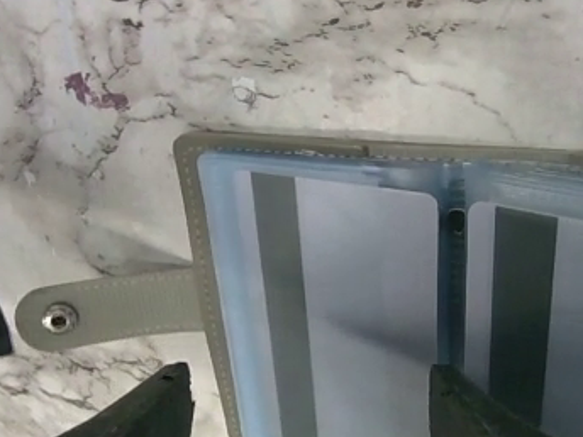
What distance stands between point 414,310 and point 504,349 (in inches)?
0.89

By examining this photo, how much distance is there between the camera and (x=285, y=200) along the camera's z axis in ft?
0.521

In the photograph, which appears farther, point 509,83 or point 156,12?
point 156,12

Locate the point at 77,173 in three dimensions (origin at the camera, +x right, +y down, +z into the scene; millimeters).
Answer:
(-68, -14, 219)

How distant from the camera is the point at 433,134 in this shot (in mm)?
147

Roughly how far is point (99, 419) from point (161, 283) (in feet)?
0.312

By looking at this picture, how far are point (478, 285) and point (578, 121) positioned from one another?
3.7 centimetres

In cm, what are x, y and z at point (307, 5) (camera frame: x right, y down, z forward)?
(0.4, -4.7, 15.4)

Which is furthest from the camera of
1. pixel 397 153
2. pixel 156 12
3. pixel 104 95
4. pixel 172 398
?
pixel 104 95

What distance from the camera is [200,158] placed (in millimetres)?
174

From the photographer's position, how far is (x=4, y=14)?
0.212 meters

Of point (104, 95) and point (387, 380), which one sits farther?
point (104, 95)

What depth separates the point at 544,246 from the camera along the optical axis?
12.2 cm

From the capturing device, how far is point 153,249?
0.211 m

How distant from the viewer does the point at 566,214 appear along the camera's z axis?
0.384 ft

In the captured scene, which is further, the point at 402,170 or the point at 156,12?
the point at 156,12

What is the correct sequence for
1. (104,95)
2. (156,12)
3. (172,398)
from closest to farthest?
(172,398), (156,12), (104,95)

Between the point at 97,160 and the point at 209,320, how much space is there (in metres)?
0.061

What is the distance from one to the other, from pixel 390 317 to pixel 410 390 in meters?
0.020

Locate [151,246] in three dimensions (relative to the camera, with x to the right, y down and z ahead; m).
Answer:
(-0.043, 0.009, 0.211)

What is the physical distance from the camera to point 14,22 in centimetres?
21.1

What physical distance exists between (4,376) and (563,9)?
0.894 feet

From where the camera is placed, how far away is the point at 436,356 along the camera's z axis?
0.149m
